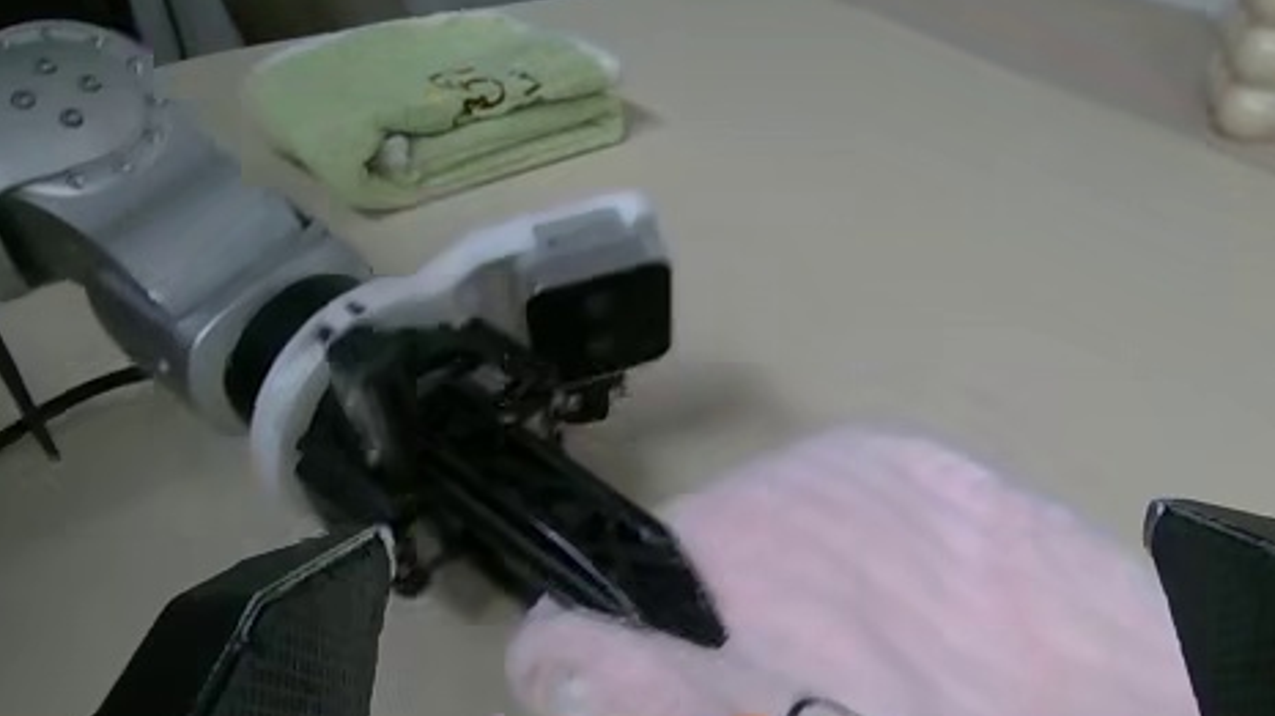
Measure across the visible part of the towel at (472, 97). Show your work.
Physical size ≈ 16.4 cm
Edges: (274, 143), (611, 66)
Size in the image = √((611 - 274)² + (143 - 66)²) = 346 px
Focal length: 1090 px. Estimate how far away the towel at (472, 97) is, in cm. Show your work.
Distance from the camera = focal length × physical size / size in the image = 1090 × 16.4 / 346 = 51.7 cm
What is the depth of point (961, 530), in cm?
27.9
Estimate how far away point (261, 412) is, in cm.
25.8
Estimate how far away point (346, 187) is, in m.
0.473
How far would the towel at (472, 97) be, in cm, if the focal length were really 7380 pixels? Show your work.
Distance from the camera = focal length × physical size / size in the image = 7380 × 16.4 / 346 = 349.8 cm
